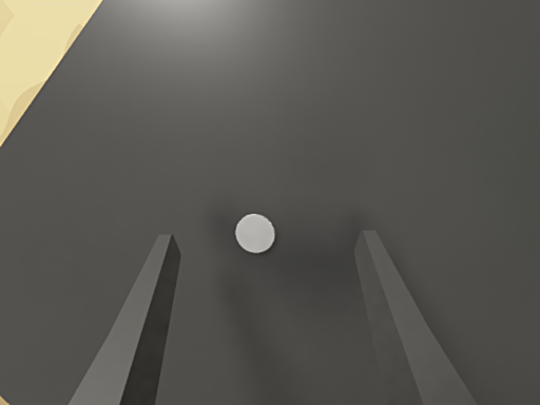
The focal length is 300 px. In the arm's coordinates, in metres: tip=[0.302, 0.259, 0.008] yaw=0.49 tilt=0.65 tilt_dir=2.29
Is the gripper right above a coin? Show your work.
Coin: pixel (255, 233)
Spot straight below the gripper: (273, 230)
Error right in the image ~ -0.009 m
Error up in the image ~ -0.002 m
Image right, in the arm's axes = (cos(yaw), sin(yaw)) = (cos(0.49), sin(0.49)) = (0.882, 0.471)
Image up, in the arm's axes = (-sin(yaw), cos(yaw)) = (-0.471, 0.882)
Move = error right * image right + error up * image up = -0.009 * (0.882, 0.471) + (-0.002) * (-0.471, 0.882) = (-0.007, -0.006) m
Goal = tip + move = (0.302, 0.259) + (-0.007, -0.006) = (0.295, 0.253) m
Distance to move = sqrt((-0.007)**2 + (-0.006)**2) = 0.009 m
Lined up (within 0.02 m)? 0.009 < 0.02, so yes
